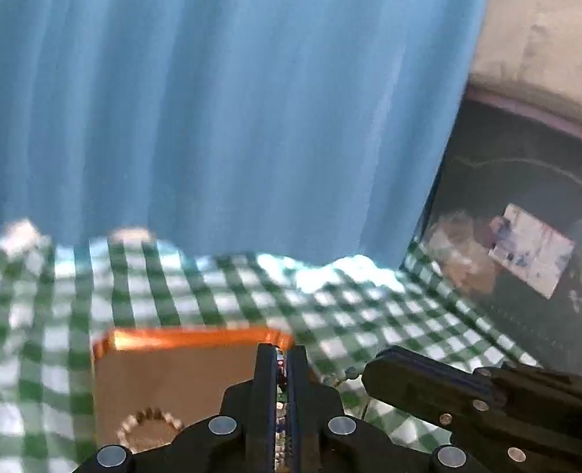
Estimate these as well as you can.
What is the depth value of the surface at (x=315, y=85)?
[A] 497 mm
[B] 886 mm
[C] 1579 mm
Answer: A
Estimate the distance between the camera and the surface at (x=265, y=91).
[A] 477 mm
[B] 282 mm
Answer: A
distance from camera to the surface at (x=235, y=299)?
[A] 510 mm
[B] 52 mm
[C] 111 mm
[D] 238 mm
Answer: A
Give me the range from the camera to the surface at (x=574, y=299).
[A] 212 mm
[B] 446 mm
[C] 936 mm
[D] 1967 mm
Answer: B
Does the camera see the surface at (x=335, y=98) at a greater distance than the surface at (x=466, y=256)?
[A] No
[B] Yes
Answer: A
